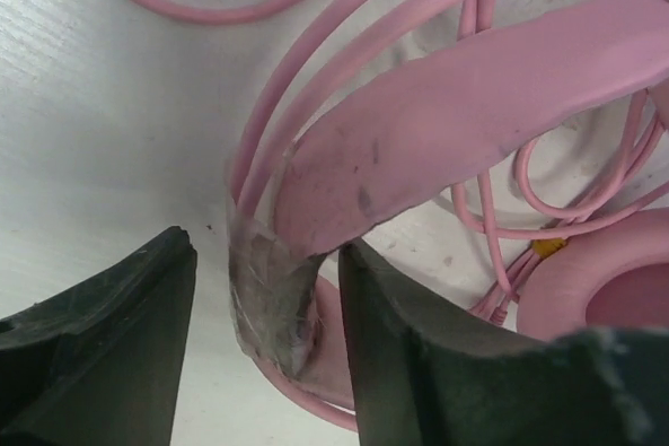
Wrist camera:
After giving the photo a quarter turn to the right, is the gripper above or below the pink headset at 659,41?
Above
If the gripper moved sideways into the pink headset at 659,41, which side of the gripper, left or right, would lead into the contact, as the camera sees it?
Right
